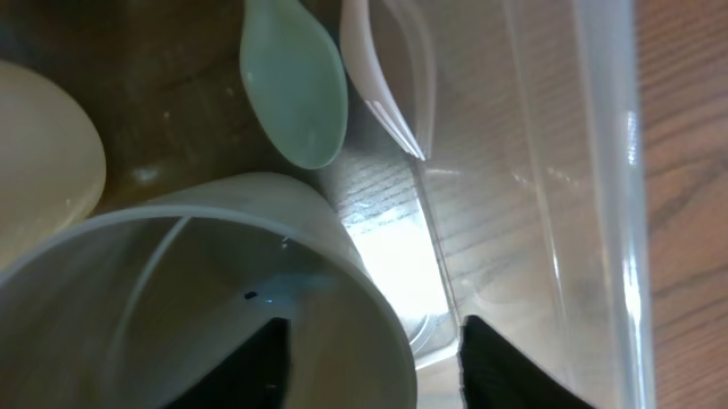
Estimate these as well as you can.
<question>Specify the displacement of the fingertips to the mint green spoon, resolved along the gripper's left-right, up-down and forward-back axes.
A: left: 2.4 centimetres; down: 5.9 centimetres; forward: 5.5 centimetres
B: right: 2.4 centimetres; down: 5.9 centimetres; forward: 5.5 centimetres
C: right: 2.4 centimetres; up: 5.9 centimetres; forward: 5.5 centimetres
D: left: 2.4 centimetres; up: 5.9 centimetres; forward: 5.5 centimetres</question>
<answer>D</answer>
